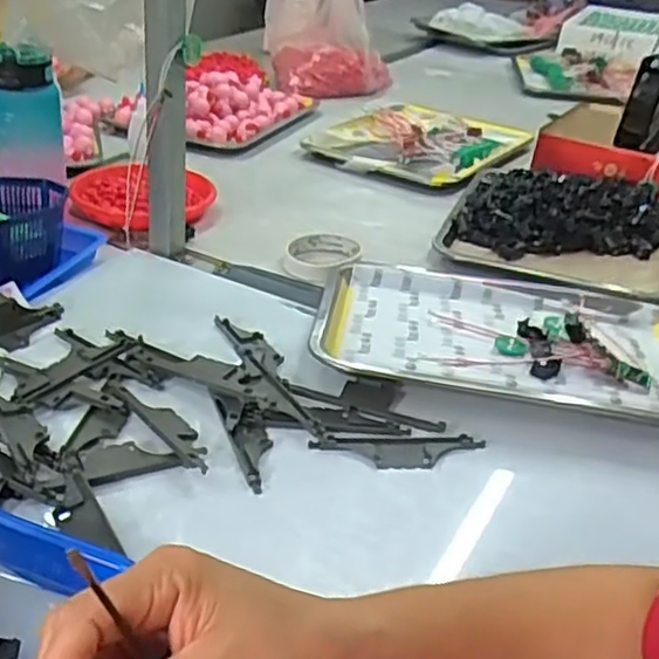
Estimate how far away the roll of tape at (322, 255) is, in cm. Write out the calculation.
Endpoints: (282, 257), (360, 257)
Real span: about 8.7 cm
Span in pixels = 360 - 282 = 78 px
Focal length: about 780 px
Depth = focal length * real span / span in pixels = 780 * 8.7 / 78 = 87.0 cm
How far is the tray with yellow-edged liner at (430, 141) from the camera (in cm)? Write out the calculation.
Endpoints: (300, 144), (531, 135)
Real span: about 36.0 cm
Span in pixels = sqrt((531 - 300)^2 + (144 - 135)^2) = 231 px
Depth = focal length * real span / span in pixels = 780 * 36.0 / 231 = 121.6 cm
